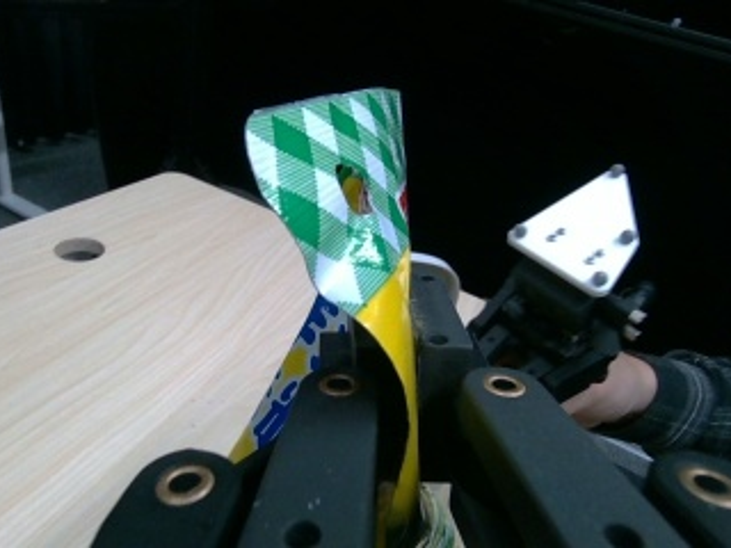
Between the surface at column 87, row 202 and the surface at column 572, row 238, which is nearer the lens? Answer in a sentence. The surface at column 572, row 238 is closer to the camera.
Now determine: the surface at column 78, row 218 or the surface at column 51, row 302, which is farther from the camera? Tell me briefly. The farther one is the surface at column 78, row 218.
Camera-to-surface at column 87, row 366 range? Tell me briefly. Close to 40.2 cm.
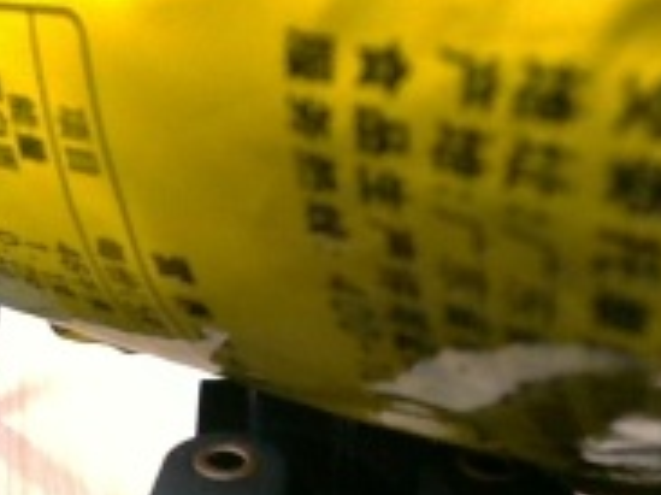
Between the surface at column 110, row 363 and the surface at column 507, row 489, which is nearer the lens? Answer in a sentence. The surface at column 507, row 489 is closer to the camera.
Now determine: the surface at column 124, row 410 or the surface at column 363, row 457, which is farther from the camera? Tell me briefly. The farther one is the surface at column 124, row 410.
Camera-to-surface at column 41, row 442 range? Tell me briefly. Close to 25.1 cm.
